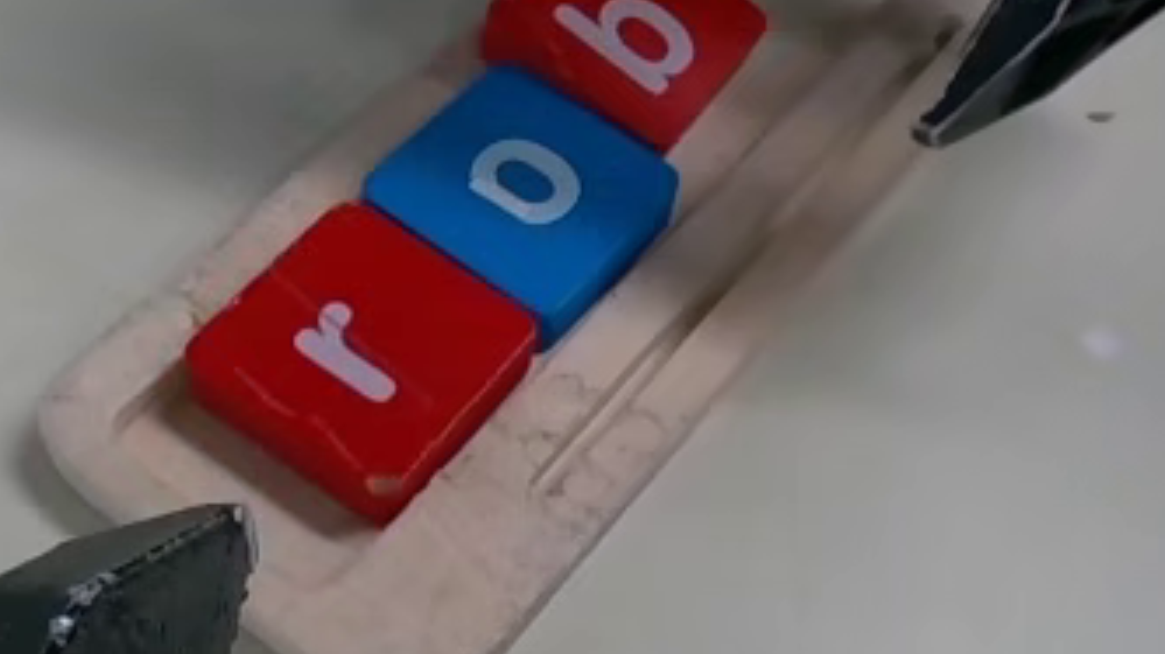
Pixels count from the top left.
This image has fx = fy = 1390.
* **the red tile located at <362, 361> real width:** 31 millimetres
* **the blue tile located at <516, 180> width, estimated:** 32 millimetres
